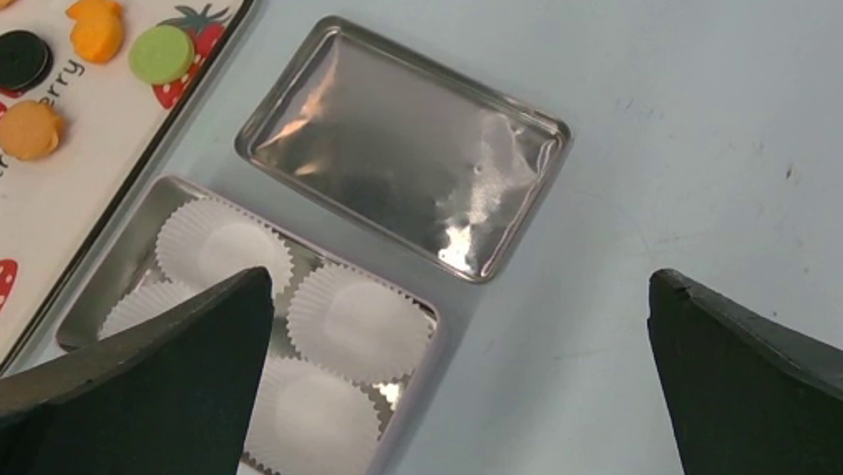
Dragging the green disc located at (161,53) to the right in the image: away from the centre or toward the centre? Toward the centre
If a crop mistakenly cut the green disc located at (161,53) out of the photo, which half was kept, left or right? Right
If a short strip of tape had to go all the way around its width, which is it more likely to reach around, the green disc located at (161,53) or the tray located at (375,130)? The green disc
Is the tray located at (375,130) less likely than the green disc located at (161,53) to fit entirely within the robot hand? Yes
